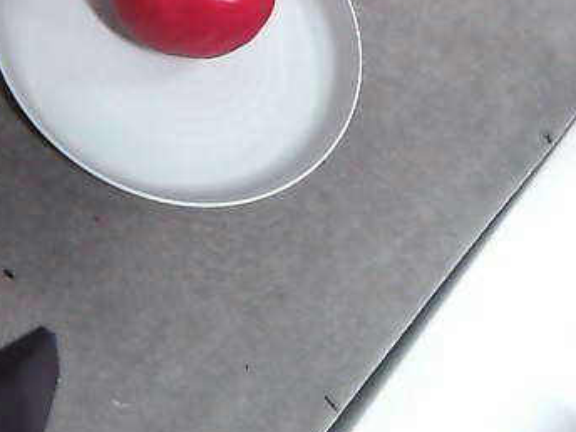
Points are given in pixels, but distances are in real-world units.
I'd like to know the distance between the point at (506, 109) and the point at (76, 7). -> Looks like 10.2 inches.
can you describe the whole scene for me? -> a white plate with a smooth, round red object on it sits on a grey surface with a few small dark marks. the surface's edge runs diagonally on the right, with a bright white area beyond it. a dark pointed piece, probably part of the gripper, pokes in at the bottom left.
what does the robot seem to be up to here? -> it seems to be either placing something round onto a dish or getting ready to pick it up.
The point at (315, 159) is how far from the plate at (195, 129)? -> Around 2.5 inches.
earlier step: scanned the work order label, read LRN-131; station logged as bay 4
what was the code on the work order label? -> LRN-131
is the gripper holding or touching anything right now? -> nothing that can be seen
